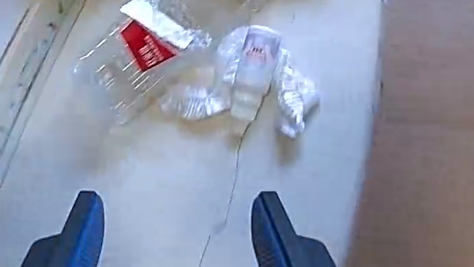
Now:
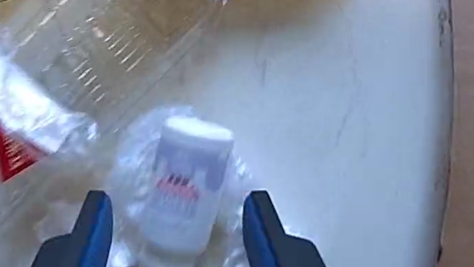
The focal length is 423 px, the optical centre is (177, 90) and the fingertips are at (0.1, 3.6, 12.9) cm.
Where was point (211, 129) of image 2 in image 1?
[272, 30]
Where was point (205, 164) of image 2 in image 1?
[269, 43]
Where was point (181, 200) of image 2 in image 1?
[258, 60]
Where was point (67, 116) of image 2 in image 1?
[191, 31]
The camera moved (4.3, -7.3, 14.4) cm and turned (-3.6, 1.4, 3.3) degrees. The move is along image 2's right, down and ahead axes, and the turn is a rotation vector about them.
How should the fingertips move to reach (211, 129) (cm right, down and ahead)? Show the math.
Match in image 1: (272, 30)
Lens distortion: small
With the camera's turn undone = (272, 30) rotated by (3.6, -1.4, -3.3) degrees = (258, -2)
Parallax in y = -2 - 129 = -131 px
Pixels from centre = -2 - 90 = -92 px
Depth = (focal length * move down - pixels from centre * move ahead) / parallax = (423 * (-7.3) - (-92) * 14.4) / (-131) = (-3087.9 - (-1324.8)) / (-131) = -1763.1 / (-131) = 13.5 cm
Right of the camera = (x - centre x) * depth / focal length = (211 - 177) * 13.5 / 423 = 1.1 cm
Down from the camera = (y - centre y) * depth / focal length = (129 - 90) * 13.5 / 423 = 1.2 cm
From the fingertips = (right, down, depth) - fingertips = (1.1, 1.2, 13.5) - (0.1, 3.6, 12.9) = (1.0, -2.4, 0.6) cm
Between the fingers? no
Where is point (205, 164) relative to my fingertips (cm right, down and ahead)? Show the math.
Match in image 1: (269, 43)
Lens distortion: small
With the camera's turn undone = (269, 43) rotated by (3.6, -1.4, -3.3) degrees = (255, 11)
Parallax in y = 11 - 164 = -153 px
Pixels from centre = 11 - 90 = -79 px
Depth = (focal length * move down - pixels from centre * move ahead) / parallax = (423 * (-7.3) - (-79) * 14.4) / (-153) = (-3087.9 - (-1137.6)) / (-153) = -1950.3 / (-153) = 12.7 cm
Right of the camera = (x - centre x) * depth / focal length = (205 - 177) * 12.7 / 423 = 0.8 cm
Down from the camera = (y - centre y) * depth / focal length = (164 - 90) * 12.7 / 423 = 2.2 cm
From the fingertips = (right, down, depth) - fingertips = (0.8, 2.2, 12.7) - (0.1, 3.6, 12.9) = (0.7, -1.4, -0.2) cm
Between the fingers? maybe
